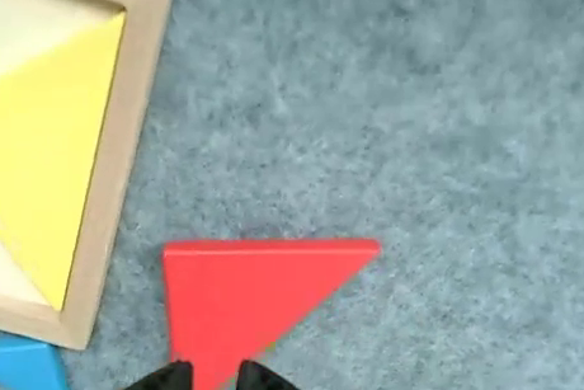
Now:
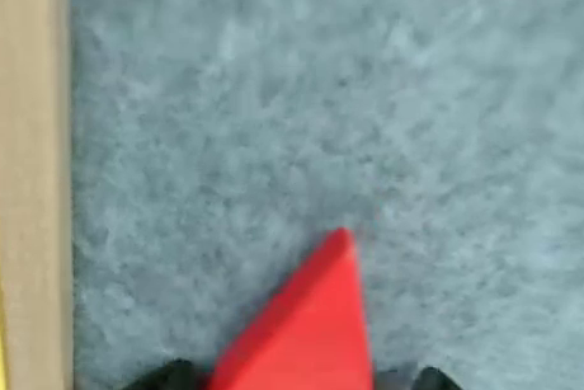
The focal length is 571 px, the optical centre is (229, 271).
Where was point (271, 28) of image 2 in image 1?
[231, 136]
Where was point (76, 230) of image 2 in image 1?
[119, 221]
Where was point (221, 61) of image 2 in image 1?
[207, 147]
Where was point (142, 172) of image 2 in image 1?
[160, 195]
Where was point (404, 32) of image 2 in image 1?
[292, 147]
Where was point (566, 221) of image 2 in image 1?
[375, 255]
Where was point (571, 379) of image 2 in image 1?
[390, 361]
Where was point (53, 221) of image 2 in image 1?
[113, 209]
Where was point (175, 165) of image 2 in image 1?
[177, 194]
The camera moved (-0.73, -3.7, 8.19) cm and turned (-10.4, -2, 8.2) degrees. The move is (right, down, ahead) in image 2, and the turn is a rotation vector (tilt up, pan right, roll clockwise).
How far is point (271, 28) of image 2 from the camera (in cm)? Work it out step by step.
In image 1: (231, 136)
Lens distortion: small
Corrected for the turn = (231, 136) rotated by (10.4, 2, -8.2) degrees = (223, 20)
Parallax in x = 223 - 271 = -48 px
Pixels from centre = 223 - 229 = -6 px
Depth = (focal length * move right - pixels from centre * move ahead) / parallax = (571 * (-0.73) - (-6) * 8.19) / (-48) = (-416.83 - (-49.14)) / (-48) = -367.69 / (-48) = 7.7 cm
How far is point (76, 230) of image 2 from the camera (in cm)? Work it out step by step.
In image 1: (119, 221)
Lens distortion: small
Corrected for the turn = (119, 221) rotated by (10.4, 2, -8.2) degrees = (123, 130)
Parallax in y = 130 - 230 = -100 px
Pixels from centre = 130 - 271 = -141 px
Depth = (focal length * move down - pixels from centre * move ahead) / parallax = (571 * (-3.7) - (-141) * 8.19) / (-100) = (-2112.7 - (-1154.79)) / (-100) = -957.91 / (-100) = 9.6 cm
